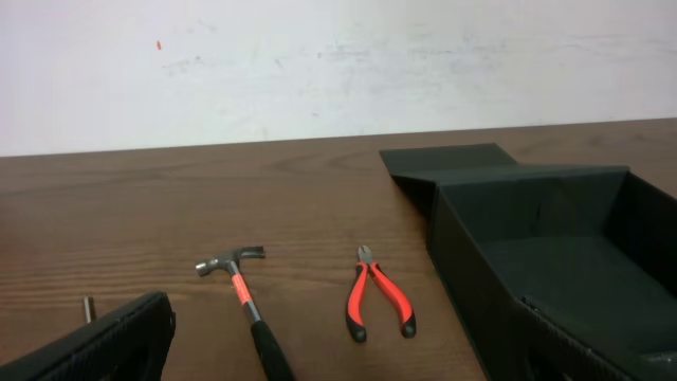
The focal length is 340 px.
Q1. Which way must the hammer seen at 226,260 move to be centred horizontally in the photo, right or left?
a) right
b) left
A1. a

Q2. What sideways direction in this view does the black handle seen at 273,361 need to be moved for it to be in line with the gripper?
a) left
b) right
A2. b

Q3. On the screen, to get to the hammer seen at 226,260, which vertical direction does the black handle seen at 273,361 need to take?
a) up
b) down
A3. a

